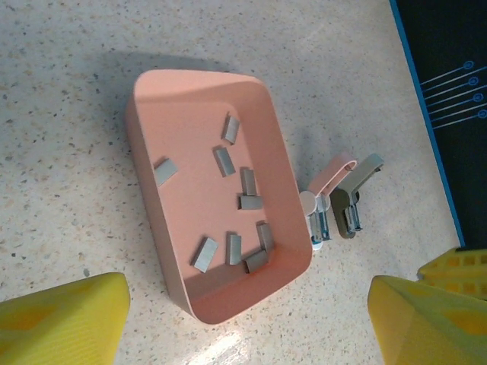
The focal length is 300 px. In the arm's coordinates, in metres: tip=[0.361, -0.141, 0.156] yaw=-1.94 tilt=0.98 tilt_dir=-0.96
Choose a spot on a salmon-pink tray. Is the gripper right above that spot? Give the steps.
Salmon-pink tray: at (150, 199)
Where the gripper would land: (113, 278)
Offset right in the image ≈ 0.013 m
Offset up in the image ≈ 0.053 m
Image right, in the arm's axes = (cos(yaw), sin(yaw)) = (cos(-1.94), sin(-1.94)) = (-0.361, -0.933)
Image up, in the arm's axes = (-sin(yaw), cos(yaw)) = (0.933, -0.361)
Move = offset right · image right + offset up · image up = 0.013 · (-0.361, -0.933) + 0.053 · (0.933, -0.361) = (0.045, -0.031) m
Target = tip + move = (0.361, -0.141) + (0.045, -0.031) = (0.406, -0.172) m
Distance to move = √(0.045² + (-0.031)²) = 0.055 m
Lined up (within 0.02 m)? 0.055 ≥ 0.02, so no
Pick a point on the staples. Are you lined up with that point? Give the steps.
Staples: at (226, 160)
Where the gripper would land: (113, 278)
Offset right in the image ≈ 0.085 m
Offset up in the image ≈ 0.104 m
Image right, in the arm's axes = (cos(yaw), sin(yaw)) = (cos(-1.94), sin(-1.94)) = (-0.361, -0.933)
Image up, in the arm's axes = (-sin(yaw), cos(yaw)) = (0.933, -0.361)
Move = offset right · image right + offset up · image up = 0.085 · (-0.361, -0.933) + 0.104 · (0.933, -0.361) = (0.066, -0.117) m
Target = tip + move = (0.361, -0.141) + (0.066, -0.117) = (0.427, -0.258) m
Distance to move = √(0.066² + (-0.117)²) = 0.134 m
Lined up (within 0.02 m)? 0.134 ≥ 0.02, so no
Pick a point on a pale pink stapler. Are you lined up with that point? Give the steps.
Pale pink stapler: at (327, 189)
Where the gripper would land: (113, 278)
Offset right in the image ≈ 0.206 m
Offset up in the image ≈ 0.091 m
Image right, in the arm's axes = (cos(yaw), sin(yaw)) = (cos(-1.94), sin(-1.94)) = (-0.361, -0.933)
Image up, in the arm's axes = (-sin(yaw), cos(yaw)) = (0.933, -0.361)
Move = offset right · image right + offset up · image up = 0.206 · (-0.361, -0.933) + 0.091 · (0.933, -0.361) = (0.011, -0.225) m
Target = tip + move = (0.361, -0.141) + (0.011, -0.225) = (0.372, -0.366) m
Distance to move = √(0.011² + (-0.225)²) = 0.225 m
Lined up (within 0.02 m)? 0.225 ≥ 0.02, so no
